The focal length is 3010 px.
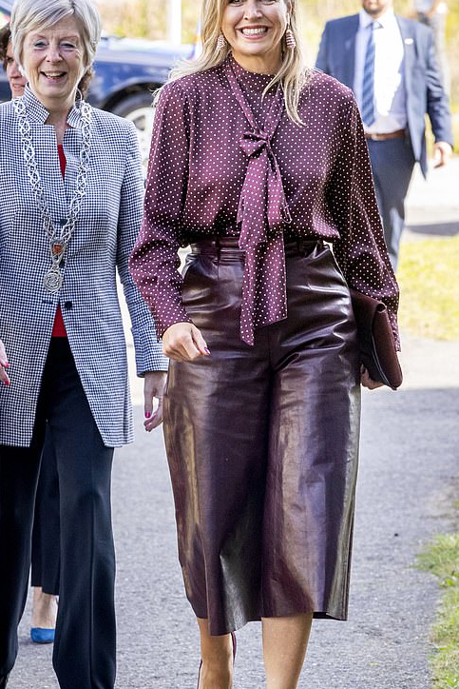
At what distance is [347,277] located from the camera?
7820 millimetres

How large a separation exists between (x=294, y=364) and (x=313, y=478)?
285mm

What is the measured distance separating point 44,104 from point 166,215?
1.07m

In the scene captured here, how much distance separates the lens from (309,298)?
7.42 meters

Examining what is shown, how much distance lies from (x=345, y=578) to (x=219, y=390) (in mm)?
578

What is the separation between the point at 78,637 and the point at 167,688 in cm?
92

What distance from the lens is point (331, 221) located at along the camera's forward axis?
302 inches

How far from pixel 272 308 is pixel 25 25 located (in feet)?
4.72

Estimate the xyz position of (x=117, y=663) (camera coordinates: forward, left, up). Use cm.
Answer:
(950, 35, -101)

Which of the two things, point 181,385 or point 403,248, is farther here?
point 403,248

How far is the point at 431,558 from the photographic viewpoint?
11.5 m

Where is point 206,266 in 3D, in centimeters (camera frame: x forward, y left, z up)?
(748, 6, 19)

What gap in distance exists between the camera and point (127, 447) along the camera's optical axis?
1552 cm

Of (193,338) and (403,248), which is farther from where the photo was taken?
(403,248)

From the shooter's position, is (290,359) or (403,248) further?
(403,248)

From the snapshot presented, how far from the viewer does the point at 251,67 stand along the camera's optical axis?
7.51m

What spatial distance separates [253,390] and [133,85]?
27030 mm

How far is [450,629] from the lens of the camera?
9800mm

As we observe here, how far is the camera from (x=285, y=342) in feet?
24.3

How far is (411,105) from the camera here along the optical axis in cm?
1888

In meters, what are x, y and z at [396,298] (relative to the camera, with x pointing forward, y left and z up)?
(7.90, -0.44, 0.12)
